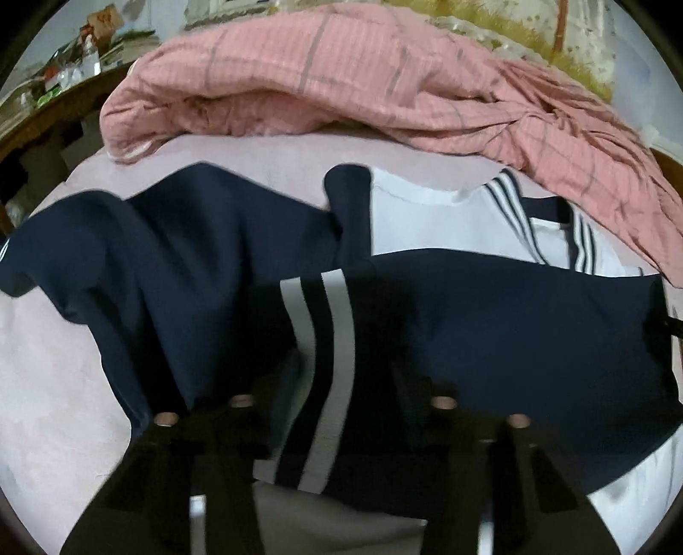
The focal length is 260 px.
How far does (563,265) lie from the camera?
0.649ft

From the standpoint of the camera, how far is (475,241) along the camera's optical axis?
0.192 metres

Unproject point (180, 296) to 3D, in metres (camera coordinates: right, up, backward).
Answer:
(-0.074, -0.005, -0.105)

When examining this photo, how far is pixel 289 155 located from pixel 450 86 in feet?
0.848

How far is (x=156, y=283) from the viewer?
0.106 metres

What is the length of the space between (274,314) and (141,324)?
6.6cm

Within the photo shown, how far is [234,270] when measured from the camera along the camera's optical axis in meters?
0.124

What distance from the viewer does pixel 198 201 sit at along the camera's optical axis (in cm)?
14.6

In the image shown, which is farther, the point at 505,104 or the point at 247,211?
the point at 505,104

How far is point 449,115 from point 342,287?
0.322 meters

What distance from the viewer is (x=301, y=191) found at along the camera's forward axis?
0.219 meters

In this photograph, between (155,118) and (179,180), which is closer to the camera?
(179,180)

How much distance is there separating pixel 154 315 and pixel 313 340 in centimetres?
7.7

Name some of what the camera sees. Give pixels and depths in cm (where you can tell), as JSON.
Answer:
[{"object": "rumpled pink checked blanket", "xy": [363, 81], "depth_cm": 24.2}, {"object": "pink bedsheet", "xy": [54, 384]}]

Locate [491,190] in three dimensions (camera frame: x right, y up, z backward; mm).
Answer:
(145, 90, -210)

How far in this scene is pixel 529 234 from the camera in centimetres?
20.0

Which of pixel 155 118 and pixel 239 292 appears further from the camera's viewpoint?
pixel 155 118

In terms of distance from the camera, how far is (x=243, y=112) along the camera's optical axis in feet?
0.915
